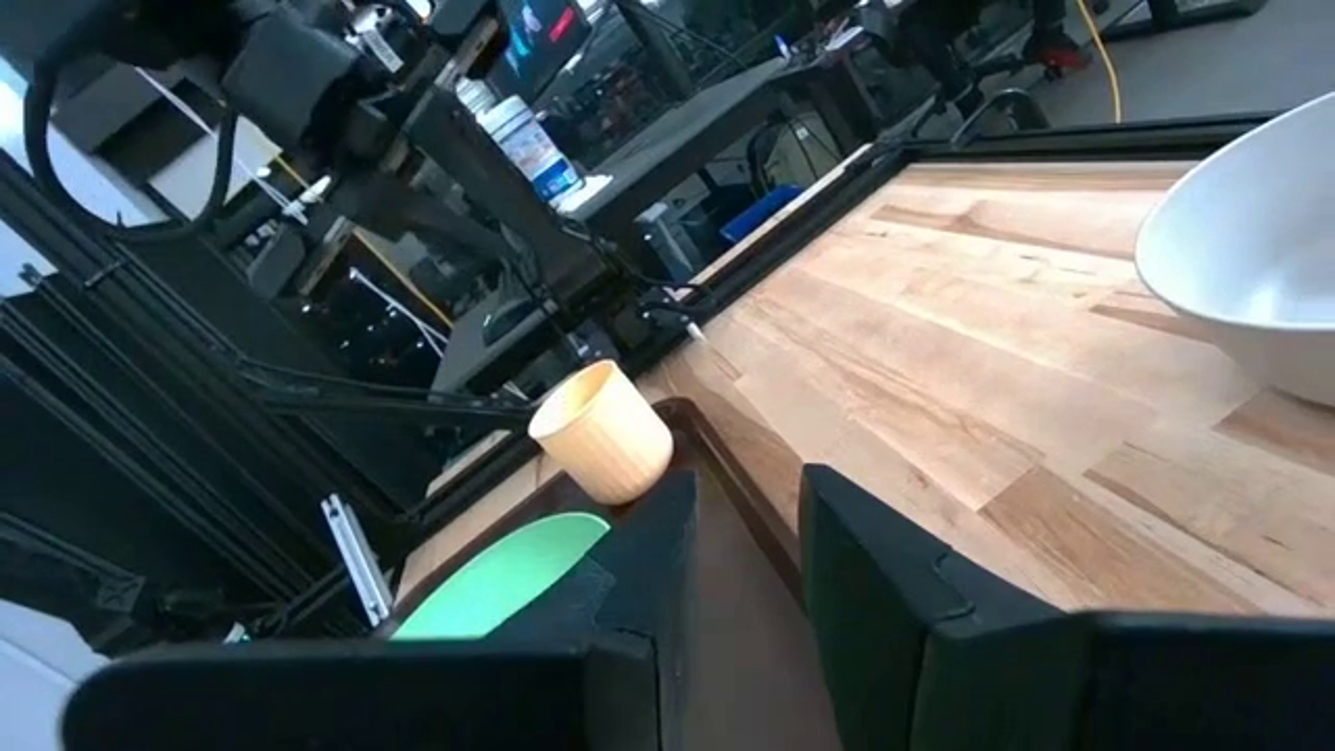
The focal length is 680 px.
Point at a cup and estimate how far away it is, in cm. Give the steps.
Pixel: (599, 430)
Opposite edges: (567, 474), (643, 398)
Span in the image = sqrt((643 - 567)^2 + (474 - 398)^2) = 107 px
Actual span ≈ 8.2 cm
Depth = focal length * actual span / span in the image = 680 * 8.2 / 107 = 52.1 cm
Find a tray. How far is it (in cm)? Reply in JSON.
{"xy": [747, 676], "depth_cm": 33.1}
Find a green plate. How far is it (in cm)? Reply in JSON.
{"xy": [512, 572], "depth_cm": 51.6}
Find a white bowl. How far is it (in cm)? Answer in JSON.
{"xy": [1235, 243], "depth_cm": 31.1}
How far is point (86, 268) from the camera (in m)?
0.621
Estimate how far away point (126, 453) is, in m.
1.851
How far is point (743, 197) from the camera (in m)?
3.729
